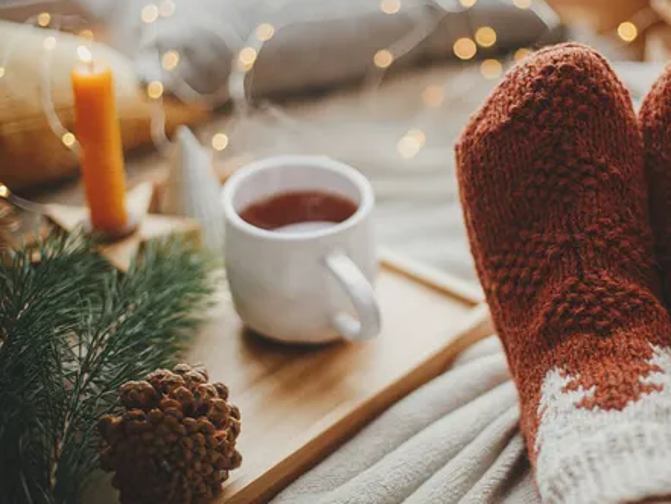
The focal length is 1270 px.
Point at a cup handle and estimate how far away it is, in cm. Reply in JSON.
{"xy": [358, 299], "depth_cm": 68.7}
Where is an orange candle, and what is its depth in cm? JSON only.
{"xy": [99, 145], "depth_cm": 75.3}
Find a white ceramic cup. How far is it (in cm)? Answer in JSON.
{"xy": [302, 256], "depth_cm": 69.7}
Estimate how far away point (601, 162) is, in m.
0.710
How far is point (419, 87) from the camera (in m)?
1.042
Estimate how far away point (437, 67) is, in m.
1.058
